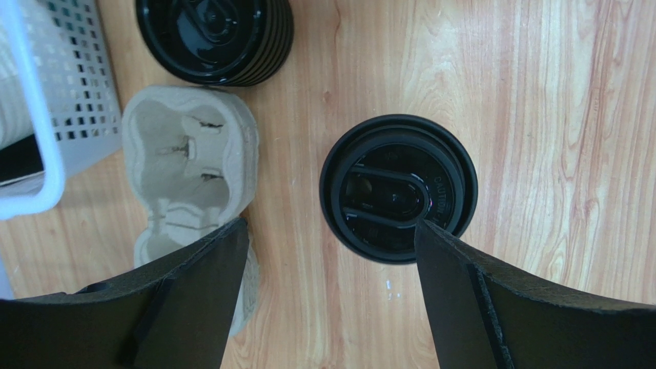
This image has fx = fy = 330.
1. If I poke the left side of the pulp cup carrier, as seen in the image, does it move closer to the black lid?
yes
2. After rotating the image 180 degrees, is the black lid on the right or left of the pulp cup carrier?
left
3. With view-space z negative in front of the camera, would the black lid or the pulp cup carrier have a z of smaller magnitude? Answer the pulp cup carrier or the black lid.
the black lid
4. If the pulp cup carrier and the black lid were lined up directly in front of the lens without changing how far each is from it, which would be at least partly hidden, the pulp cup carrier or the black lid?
the pulp cup carrier
